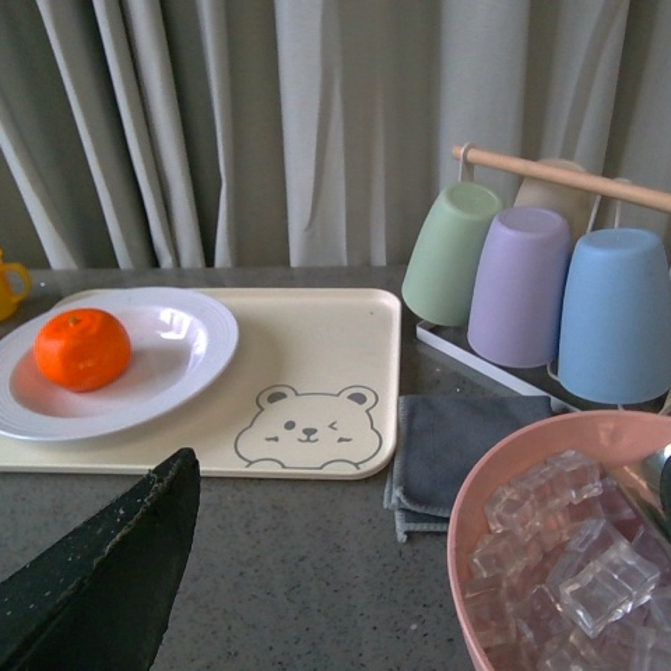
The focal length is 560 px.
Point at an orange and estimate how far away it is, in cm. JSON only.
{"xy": [81, 348], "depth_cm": 46.3}
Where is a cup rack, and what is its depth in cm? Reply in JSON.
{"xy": [455, 343], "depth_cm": 54.5}
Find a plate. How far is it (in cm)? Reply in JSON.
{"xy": [183, 332], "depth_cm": 54.3}
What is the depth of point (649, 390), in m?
0.373
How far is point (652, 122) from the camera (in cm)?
58.3
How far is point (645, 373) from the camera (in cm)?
36.8
